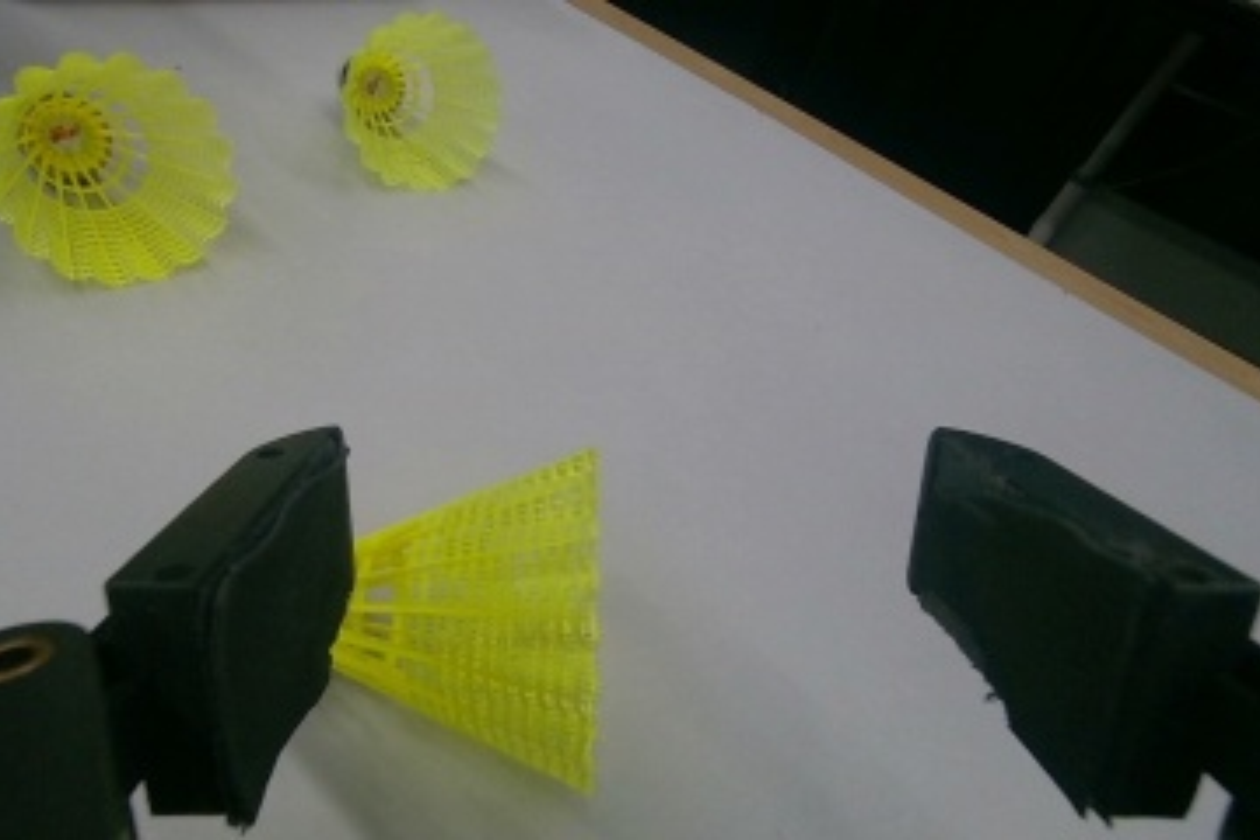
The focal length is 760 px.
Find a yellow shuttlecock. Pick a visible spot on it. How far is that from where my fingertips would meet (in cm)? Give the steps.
Where the fingertips would meet: at (625, 464), depth ≈ 11.2 cm
Yellow shuttlecock: at (106, 148), depth ≈ 24.7 cm
Ahead = object depth - fingertip depth = 24.7 - 11.2 = 13.5 cm
Right of the fingertips ≈ -15.9 cm
Down from the fingertips ≈ -9.5 cm
Distance = √(ahead² + right² + down²) = √(13.5² + (-15.9)² + (-9.5)²) = 22.9 cm
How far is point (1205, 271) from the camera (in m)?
1.37
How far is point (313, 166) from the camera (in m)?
0.30
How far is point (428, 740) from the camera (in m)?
0.15
